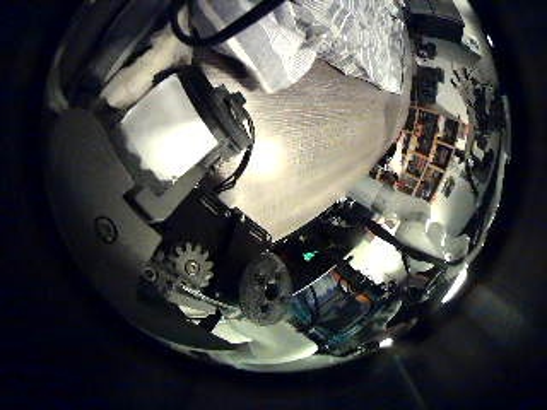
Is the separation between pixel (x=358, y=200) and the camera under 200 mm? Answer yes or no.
No.
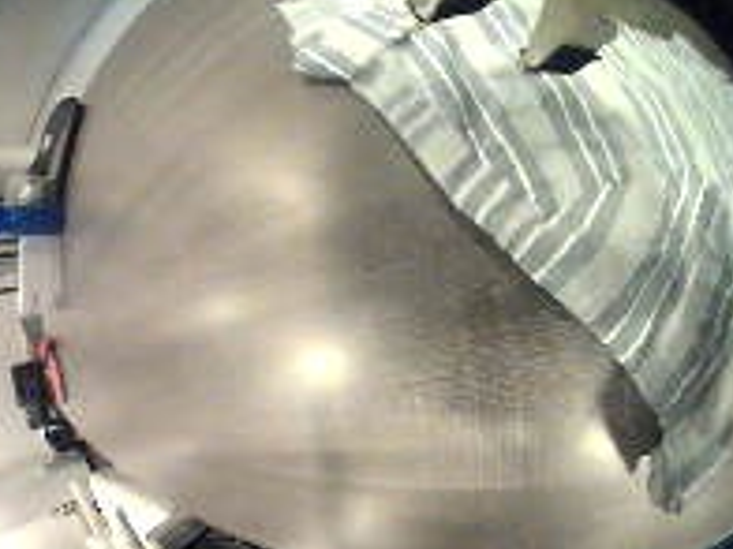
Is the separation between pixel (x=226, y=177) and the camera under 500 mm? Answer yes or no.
Yes.
